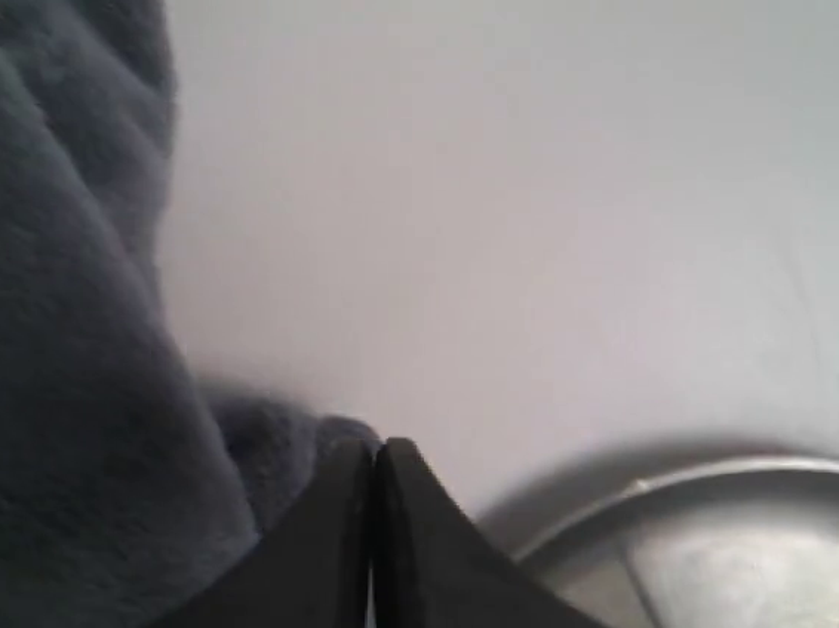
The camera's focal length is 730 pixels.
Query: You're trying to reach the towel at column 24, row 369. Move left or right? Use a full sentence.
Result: The towel at column 24, row 369 is positioned to the gripper's left.
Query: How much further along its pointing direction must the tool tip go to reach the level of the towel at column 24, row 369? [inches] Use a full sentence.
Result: The gripper's remaining advance to be level with the towel at column 24, row 369 is 1.2 in.
